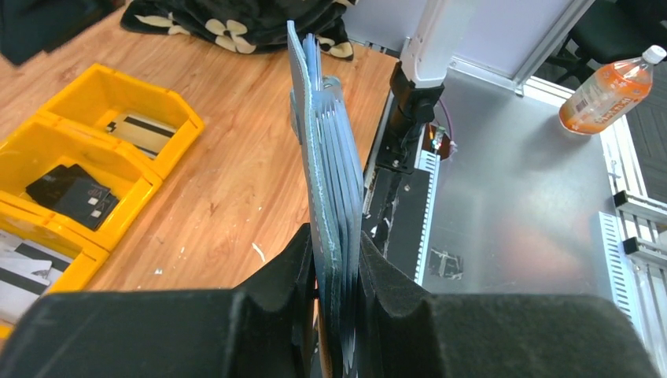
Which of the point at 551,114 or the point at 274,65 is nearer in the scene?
the point at 274,65

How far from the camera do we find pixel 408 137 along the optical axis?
2.086ft

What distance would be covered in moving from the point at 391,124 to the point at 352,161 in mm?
561

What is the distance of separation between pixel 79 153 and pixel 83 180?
40 millimetres

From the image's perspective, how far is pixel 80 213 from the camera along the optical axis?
464mm

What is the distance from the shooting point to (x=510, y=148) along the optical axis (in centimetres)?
71.3

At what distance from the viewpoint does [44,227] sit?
1.281ft

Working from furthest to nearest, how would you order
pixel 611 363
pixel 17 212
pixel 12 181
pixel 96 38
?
pixel 96 38 > pixel 12 181 > pixel 17 212 > pixel 611 363

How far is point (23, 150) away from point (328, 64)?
1.767ft

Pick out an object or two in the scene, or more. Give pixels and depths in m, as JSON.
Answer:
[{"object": "card holder", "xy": [331, 174], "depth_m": 0.103}, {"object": "orange bottle", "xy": [609, 90], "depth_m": 0.674}]

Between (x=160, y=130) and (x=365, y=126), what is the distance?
36.5cm

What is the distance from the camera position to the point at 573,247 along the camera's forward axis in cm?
61.2

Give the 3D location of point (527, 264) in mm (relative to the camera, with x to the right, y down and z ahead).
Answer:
(320, 122, 575)

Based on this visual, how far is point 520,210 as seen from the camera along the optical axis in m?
0.63

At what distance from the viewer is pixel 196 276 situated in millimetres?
466

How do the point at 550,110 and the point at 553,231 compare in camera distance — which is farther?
the point at 550,110

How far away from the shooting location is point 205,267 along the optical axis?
0.47 m

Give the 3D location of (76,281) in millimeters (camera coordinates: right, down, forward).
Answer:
(-316, 107, 404)
